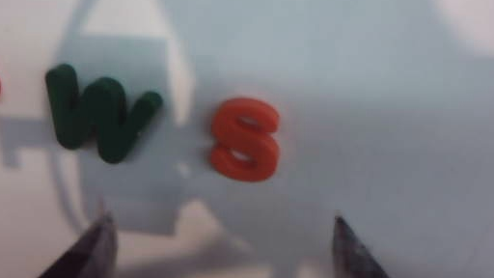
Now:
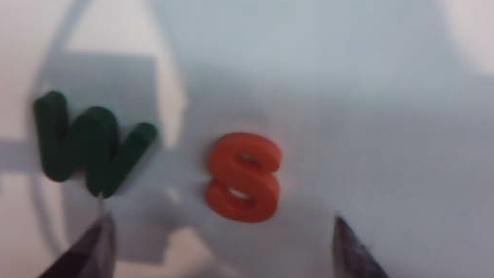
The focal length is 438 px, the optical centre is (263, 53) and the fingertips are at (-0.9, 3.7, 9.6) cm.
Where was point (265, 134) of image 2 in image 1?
[264, 100]
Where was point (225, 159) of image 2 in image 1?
[227, 122]
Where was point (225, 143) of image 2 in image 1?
[226, 107]
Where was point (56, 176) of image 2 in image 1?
[69, 144]
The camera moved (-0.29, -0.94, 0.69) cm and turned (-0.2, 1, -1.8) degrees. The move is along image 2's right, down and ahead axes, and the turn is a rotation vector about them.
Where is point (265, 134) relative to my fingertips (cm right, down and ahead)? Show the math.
Same point in image 1: (264, 100)
Lens distortion: small
Without the rotation = (264, 100) rotated by (0.2, -1, 1.8) degrees = (255, 98)
Disparity in y = 98 - 134 = -36 px
Pixels from centre = 98 - 53 = 45 px
Depth = (focal length · move down - pixels from centre · move ahead) / disparity = (438 · (-0.94) - 45 · 0.69) / (-36) = (-411.72 - 31.05) / (-36) = -442.77 / (-36) = 12.3 cm
Right of the camera = (x - centre x) · depth / focal length = (265 - 263) · 12.3 / 438 = 0.1 cm
Down from the camera = (y - centre y) · depth / focal length = (134 - 53) · 12.3 / 438 = 2.3 cm
Offset = (right, down, depth) - fingertips = (0.1, 2.3, 12.3) - (-0.9, 3.7, 9.6) = (1.0, -1.4, 2.7) cm
Between the fingers? no
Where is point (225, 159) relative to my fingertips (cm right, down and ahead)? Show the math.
Same point in image 1: (227, 122)
Lens distortion: small
Without the rotation = (227, 122) rotated by (0.2, -1, 1.8) degrees = (217, 119)
Disparity in y = 119 - 159 = -40 px
Pixels from centre = 119 - 53 = 66 px
Depth = (focal length · move down - pixels from centre · move ahead) / disparity = (438 · (-0.94) - 66 · 0.69) / (-40) = (-411.72 - 45.54) / (-40) = -457.26 / (-40) = 11.4 cm
Right of the camera = (x - centre x) · depth / focal length = (225 - 263) · 11.4 / 438 = -1.0 cm
Down from the camera = (y - centre y) · depth / focal length = (159 - 53) · 11.4 / 438 = 2.8 cm
Offset = (right, down, depth) - fingertips = (-1.0, 2.8, 11.4) - (-0.9, 3.7, 9.6) = (-0.1, -0.9, 1.8) cm
Between the fingers? no
